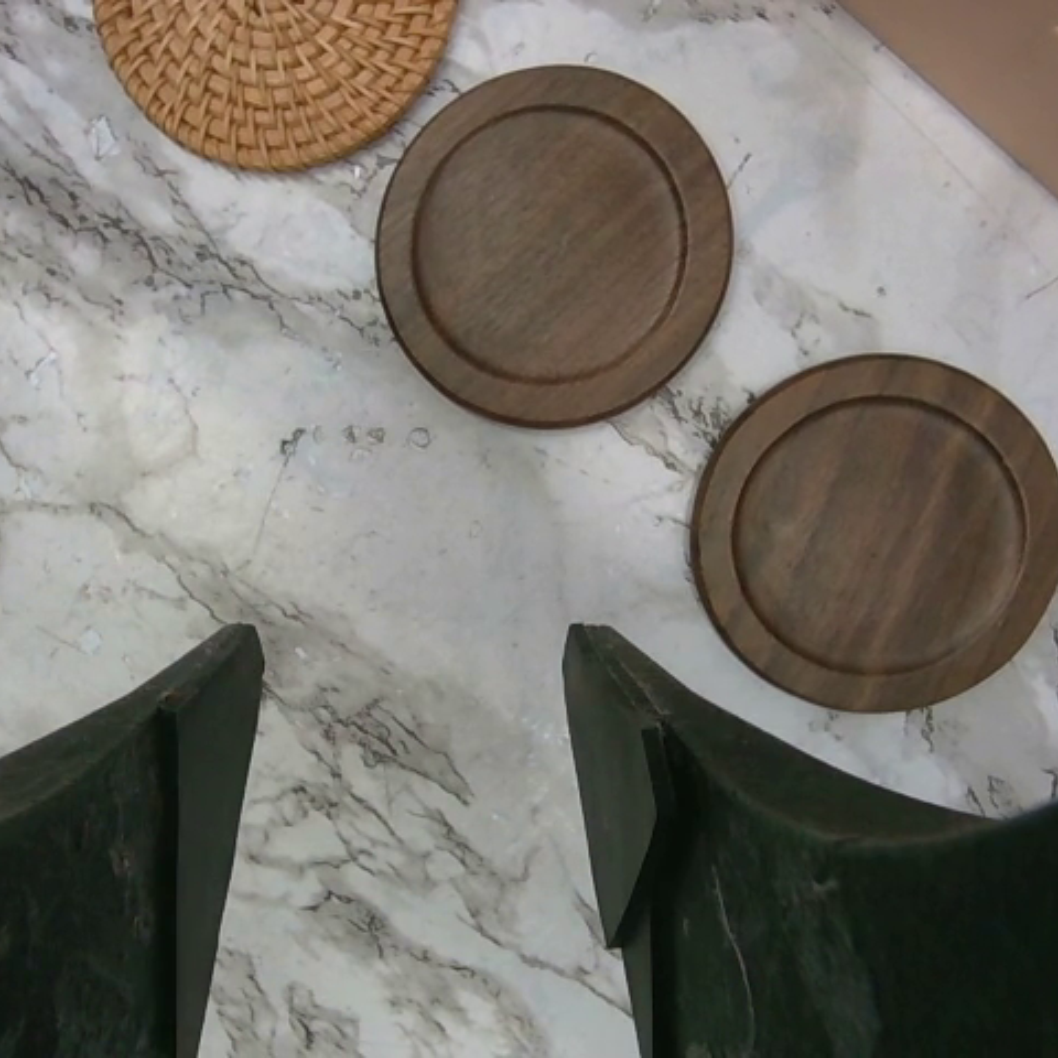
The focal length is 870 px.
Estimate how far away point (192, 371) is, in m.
0.24
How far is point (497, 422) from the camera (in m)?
0.23
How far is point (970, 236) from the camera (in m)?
0.21
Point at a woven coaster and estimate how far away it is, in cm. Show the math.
Pixel: (258, 82)
Opposite edges: (124, 84), (424, 84)
Size in pixels = 424 − 124 = 300 px
Real size ≈ 8.2 cm
Distance from the camera = focal length × real size / size in pixels = 870 × 8.2 / 300 = 23.8 cm
